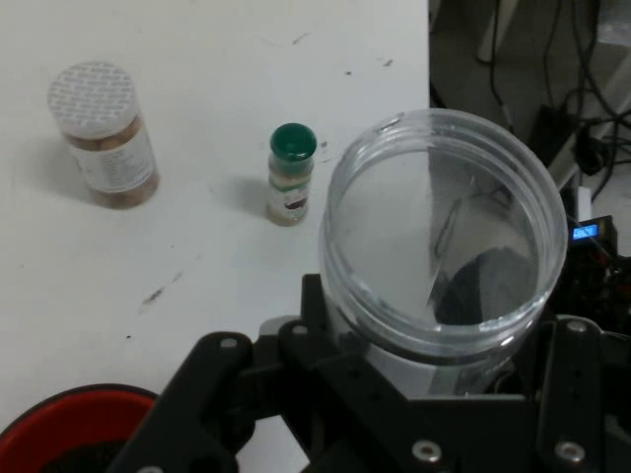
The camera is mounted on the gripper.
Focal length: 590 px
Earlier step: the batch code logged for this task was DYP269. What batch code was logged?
The batch code logged was DYP269.
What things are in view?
A clear empty container, a small green-capped bottle, a white-topped jar, part of a red round object, a black gripper, a white table and some cables.
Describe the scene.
A black gripper holds a clear, open container near the edge of a white table. A small bottle and a labelled jar stand on the table, and part of a red round object shows in the lower left corner. Dark cables and equipment are visible beyond the table on the right.
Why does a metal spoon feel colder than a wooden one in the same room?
Metal conducts heat away from your hand faster than wood does.
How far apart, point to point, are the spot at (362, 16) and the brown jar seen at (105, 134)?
about 35.3 cm
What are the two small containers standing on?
A white table
